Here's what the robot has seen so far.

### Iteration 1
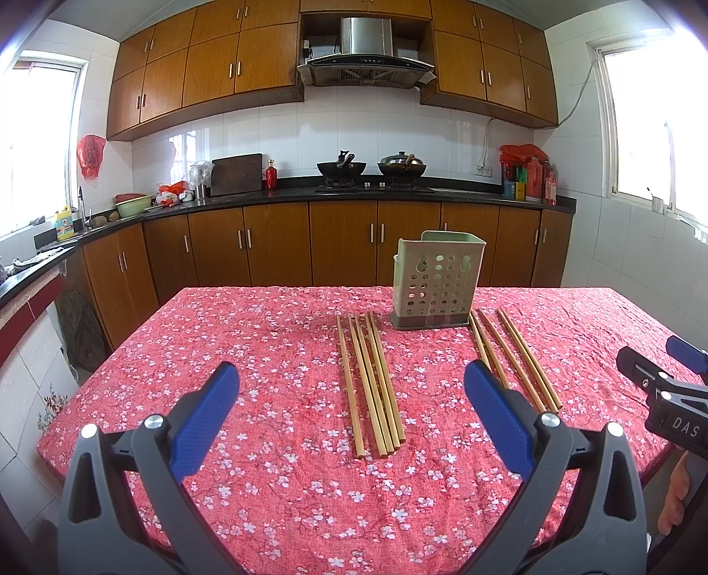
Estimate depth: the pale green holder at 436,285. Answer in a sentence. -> I'd say 39.7 cm.
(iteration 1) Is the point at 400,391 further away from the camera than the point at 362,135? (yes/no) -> No

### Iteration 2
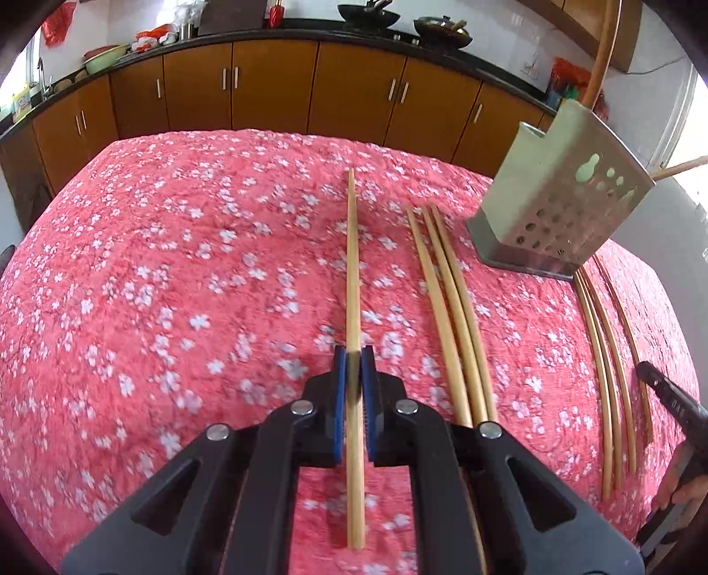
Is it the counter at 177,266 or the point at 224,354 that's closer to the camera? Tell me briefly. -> Going with the point at 224,354.
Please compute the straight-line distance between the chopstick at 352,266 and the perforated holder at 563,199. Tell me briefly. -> Close to 15.6 cm.
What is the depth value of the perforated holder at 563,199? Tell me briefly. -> About 14.0 cm from the camera.
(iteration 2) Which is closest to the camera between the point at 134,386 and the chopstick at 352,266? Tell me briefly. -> The point at 134,386, by the look of it.
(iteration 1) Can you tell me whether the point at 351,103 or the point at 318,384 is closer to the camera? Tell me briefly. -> The point at 318,384, by the look of it.

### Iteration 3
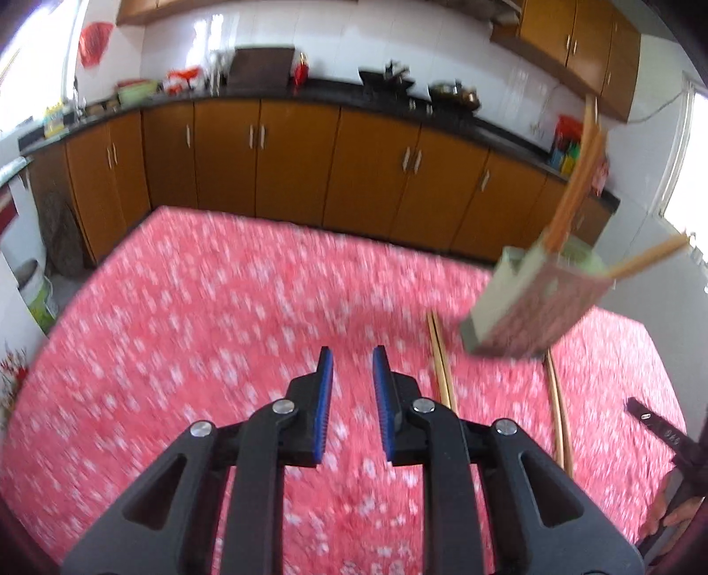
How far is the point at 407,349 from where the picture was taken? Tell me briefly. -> About 26.7 cm.

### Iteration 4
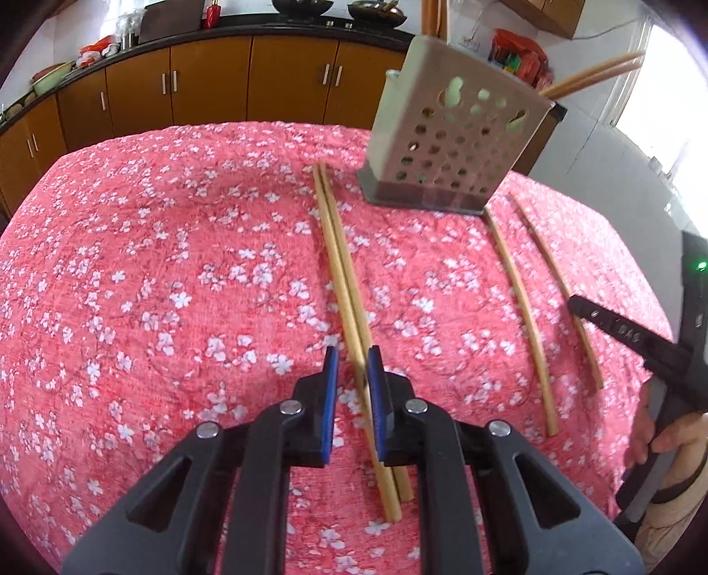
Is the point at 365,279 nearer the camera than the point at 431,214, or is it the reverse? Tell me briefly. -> The point at 365,279, it seems.
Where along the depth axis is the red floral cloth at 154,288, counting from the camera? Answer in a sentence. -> The red floral cloth at 154,288 sits about 13.3 cm away.
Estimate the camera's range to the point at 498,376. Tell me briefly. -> Approximately 14.9 cm.
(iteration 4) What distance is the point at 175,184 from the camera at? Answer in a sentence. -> It's roughly 18.9 cm from the lens.
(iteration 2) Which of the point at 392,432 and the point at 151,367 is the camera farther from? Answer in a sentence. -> My answer is the point at 151,367.

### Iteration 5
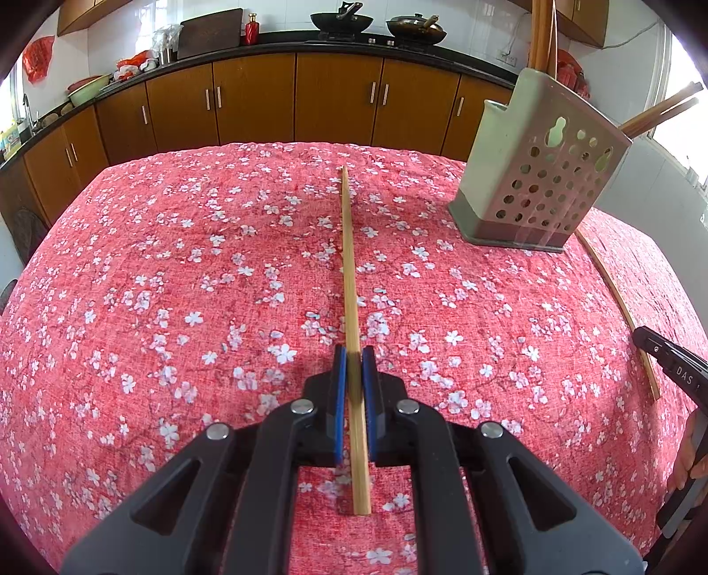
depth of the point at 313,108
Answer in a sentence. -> The point at 313,108 sits about 104.7 cm away.
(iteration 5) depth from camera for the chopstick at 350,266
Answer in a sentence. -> I'd say 16.2 cm.
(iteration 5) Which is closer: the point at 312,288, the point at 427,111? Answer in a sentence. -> That would be the point at 312,288.
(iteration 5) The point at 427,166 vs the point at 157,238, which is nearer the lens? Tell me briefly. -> Looks like the point at 157,238.
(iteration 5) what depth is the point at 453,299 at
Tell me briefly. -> About 16.4 cm from the camera.
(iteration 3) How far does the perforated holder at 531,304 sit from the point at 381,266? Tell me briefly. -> Around 19.7 cm.
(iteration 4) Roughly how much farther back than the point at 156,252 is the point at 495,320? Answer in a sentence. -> My estimate is 2.9 cm.
